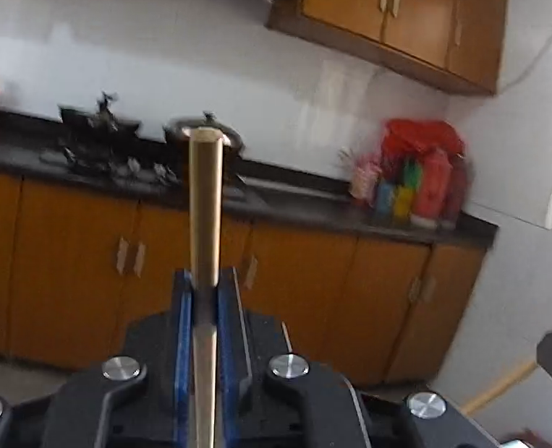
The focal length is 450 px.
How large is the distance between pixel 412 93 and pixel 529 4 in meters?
0.82

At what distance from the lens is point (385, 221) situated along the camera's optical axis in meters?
1.85

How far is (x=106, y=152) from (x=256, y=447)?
1592mm

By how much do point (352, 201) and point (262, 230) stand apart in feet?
2.57

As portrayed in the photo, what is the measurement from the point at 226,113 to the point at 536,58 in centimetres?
150.9

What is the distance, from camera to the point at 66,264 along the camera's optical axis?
1.31m

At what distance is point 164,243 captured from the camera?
1.40 meters

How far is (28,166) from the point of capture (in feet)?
3.90

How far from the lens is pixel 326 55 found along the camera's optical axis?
200.6 cm

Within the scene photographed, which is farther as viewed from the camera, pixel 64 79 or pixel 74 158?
pixel 64 79

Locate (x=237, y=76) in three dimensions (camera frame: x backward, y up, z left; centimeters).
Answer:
(-188.8, 65.3, 16.1)

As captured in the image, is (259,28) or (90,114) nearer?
(90,114)

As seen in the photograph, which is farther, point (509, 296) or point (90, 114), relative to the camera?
point (509, 296)

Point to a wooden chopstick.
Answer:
[206, 208]

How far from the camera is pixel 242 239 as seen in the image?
148.6 cm

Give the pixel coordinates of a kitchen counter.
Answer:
(32,150)

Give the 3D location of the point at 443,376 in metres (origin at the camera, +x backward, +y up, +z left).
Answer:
(-2.023, -0.765, -0.853)

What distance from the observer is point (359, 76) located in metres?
2.09

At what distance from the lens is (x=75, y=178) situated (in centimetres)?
125.1
